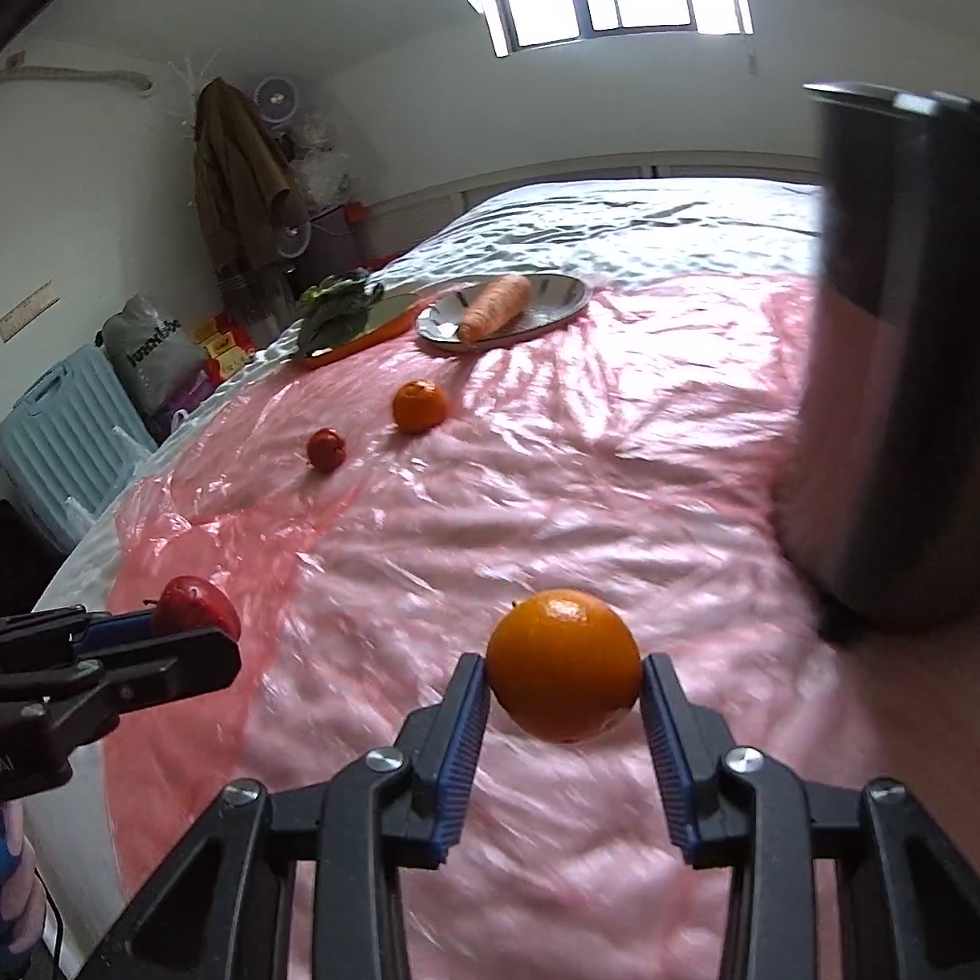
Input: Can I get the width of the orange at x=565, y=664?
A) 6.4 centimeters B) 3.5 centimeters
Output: B)
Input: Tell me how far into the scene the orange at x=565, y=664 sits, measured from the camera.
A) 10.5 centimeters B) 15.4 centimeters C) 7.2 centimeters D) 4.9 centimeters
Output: A)
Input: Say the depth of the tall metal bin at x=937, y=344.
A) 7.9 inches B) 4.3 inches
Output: B)
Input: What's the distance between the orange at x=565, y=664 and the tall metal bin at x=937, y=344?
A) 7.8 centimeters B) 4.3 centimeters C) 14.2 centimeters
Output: C)
